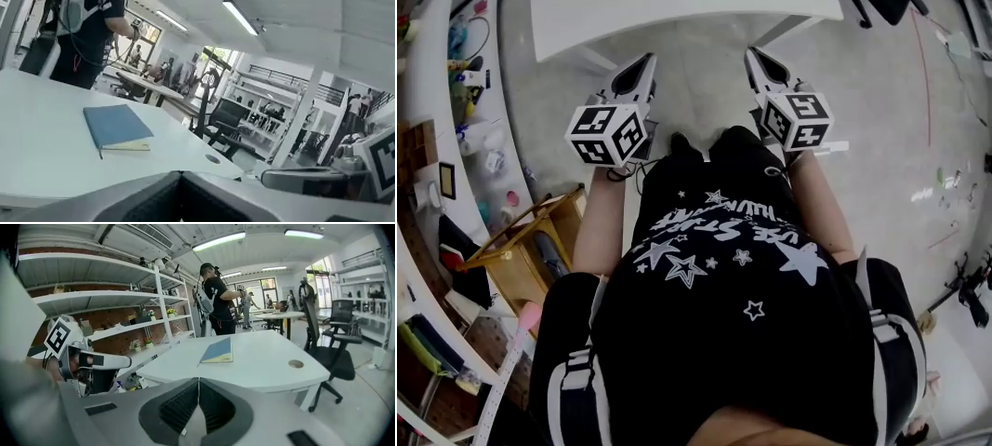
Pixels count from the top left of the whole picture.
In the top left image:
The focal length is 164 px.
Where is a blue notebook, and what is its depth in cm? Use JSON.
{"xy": [115, 127], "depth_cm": 42.8}
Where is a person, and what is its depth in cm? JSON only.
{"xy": [93, 19], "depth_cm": 88.0}
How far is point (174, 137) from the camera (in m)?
0.62
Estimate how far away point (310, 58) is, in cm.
349.4
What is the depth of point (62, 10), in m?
0.77
